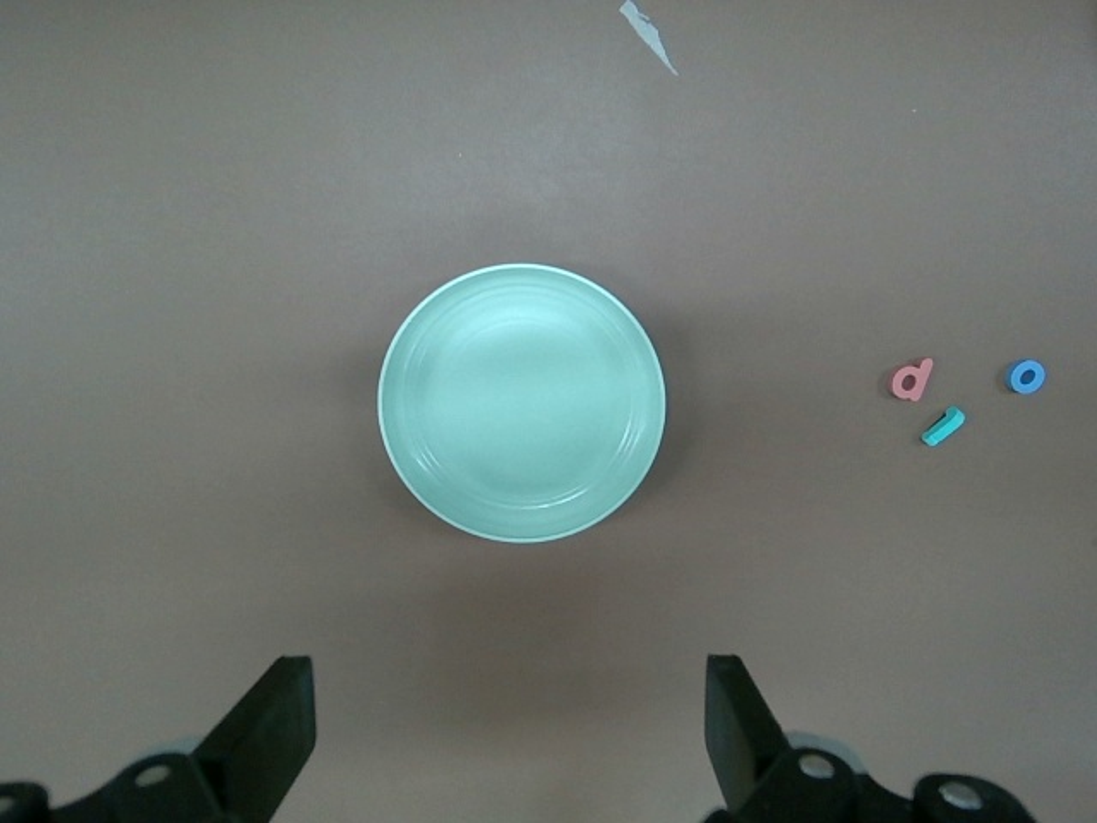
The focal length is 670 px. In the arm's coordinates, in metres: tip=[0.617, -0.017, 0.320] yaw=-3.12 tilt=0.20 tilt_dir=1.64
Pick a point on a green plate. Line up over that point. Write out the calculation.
Green plate: pixel (523, 395)
Going straight down, the gripper lands at: (534, 379)
Gap right in the image ≈ -0.007 m
Gap up in the image ≈ -0.011 m
Image right, in the arm's axes = (cos(yaw), sin(yaw)) = (cos(-3.12), sin(-3.12)) = (-1.000, -0.022)
Image up, in the arm's axes = (-sin(yaw), cos(yaw)) = (0.022, -1.000)
Move = gap right * image right + gap up * image up = -0.007 * (-1.000, -0.022) + (-0.011) * (0.022, -1.000) = (0.007, 0.011) m
Target = tip + move = (0.617, -0.017) + (0.007, 0.011) = (0.624, -0.006) m
Distance to move = sqrt(0.007^2 + 0.011^2) = 0.013 m
Lined up before the move (within 0.02 m)? 0.013 < 0.02, so yes
